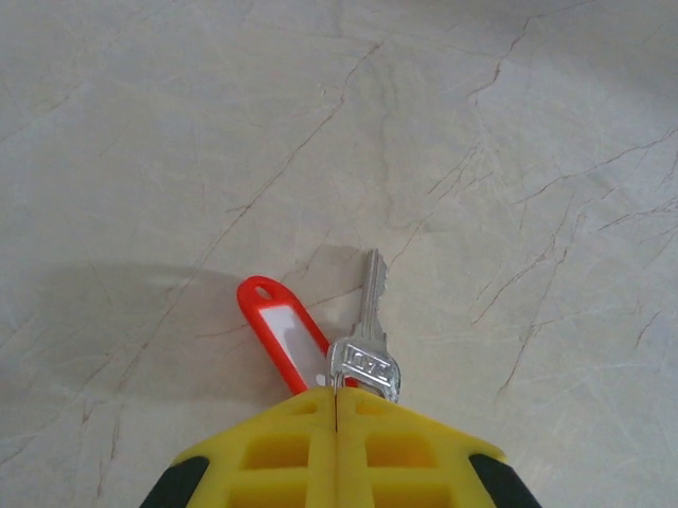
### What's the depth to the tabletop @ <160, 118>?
15.1 cm

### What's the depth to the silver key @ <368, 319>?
12.6 cm

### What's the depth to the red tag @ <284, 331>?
11.8 cm

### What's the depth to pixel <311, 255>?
13.5 cm

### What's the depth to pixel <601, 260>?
14.7 cm

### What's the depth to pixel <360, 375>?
11.2 cm

